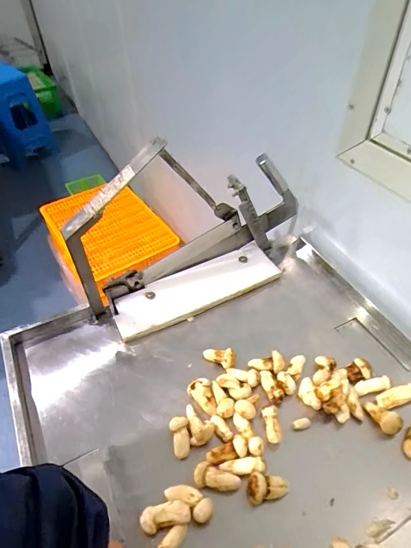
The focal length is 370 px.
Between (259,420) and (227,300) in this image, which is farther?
(227,300)

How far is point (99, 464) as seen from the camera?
19.29 inches

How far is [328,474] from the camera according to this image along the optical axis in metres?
0.48

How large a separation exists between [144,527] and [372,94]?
2.102ft

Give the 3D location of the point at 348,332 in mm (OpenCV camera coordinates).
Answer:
(244, 100, 627)

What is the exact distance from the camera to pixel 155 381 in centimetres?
58.1

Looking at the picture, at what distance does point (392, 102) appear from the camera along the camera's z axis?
0.50 meters

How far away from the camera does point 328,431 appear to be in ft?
1.74

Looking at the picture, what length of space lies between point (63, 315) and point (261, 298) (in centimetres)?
35.4

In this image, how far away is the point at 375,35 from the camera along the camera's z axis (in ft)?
1.64

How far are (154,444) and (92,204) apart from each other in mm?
342

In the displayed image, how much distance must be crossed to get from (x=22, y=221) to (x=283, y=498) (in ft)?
6.55

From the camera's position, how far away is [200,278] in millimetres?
689

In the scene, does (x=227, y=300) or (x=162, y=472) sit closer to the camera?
(x=162, y=472)

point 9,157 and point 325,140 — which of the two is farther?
point 9,157

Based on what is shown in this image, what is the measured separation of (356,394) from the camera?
1.746 feet

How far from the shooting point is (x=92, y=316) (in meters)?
0.65

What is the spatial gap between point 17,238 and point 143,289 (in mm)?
1764

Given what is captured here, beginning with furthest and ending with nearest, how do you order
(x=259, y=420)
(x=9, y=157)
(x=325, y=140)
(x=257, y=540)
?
(x=9, y=157) > (x=325, y=140) > (x=259, y=420) > (x=257, y=540)

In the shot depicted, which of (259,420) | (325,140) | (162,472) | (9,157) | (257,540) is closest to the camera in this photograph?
(257,540)

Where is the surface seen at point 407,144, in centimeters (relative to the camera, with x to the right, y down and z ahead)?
(27.9, -17.9, 50.6)

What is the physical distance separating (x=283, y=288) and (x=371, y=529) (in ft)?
1.26

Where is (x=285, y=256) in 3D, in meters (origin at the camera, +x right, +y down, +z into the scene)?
(0.174, -0.039, 0.796)
